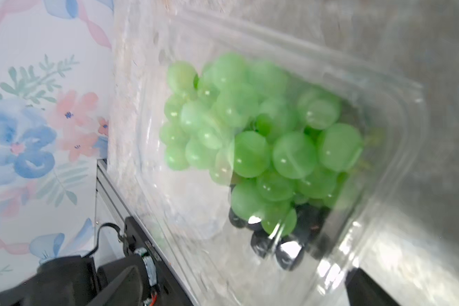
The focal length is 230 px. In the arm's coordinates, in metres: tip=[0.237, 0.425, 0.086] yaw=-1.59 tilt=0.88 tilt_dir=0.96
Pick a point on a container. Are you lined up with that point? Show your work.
Container: pixel (258, 304)
Where the gripper would land if it went straight down: (337, 232)
Error right in the image ≈ -0.070 m
Error up in the image ≈ -0.076 m
Image right, in the arm's axes = (cos(yaw), sin(yaw)) = (cos(-1.59), sin(-1.59)) = (-0.019, -1.000)
Image up, in the arm's axes = (-sin(yaw), cos(yaw)) = (1.000, -0.019)
Move = error right × image right + error up × image up = -0.070 × (-0.019, -1.000) + (-0.076) × (1.000, -0.019) = (-0.075, 0.071) m
Goal = tip + move = (0.237, 0.425) + (-0.075, 0.071) = (0.162, 0.496) m
Length of the move = √((-0.075)² + 0.071²) = 0.103 m
Lined up (within 0.02 m)? 0.103 ≥ 0.02, so no
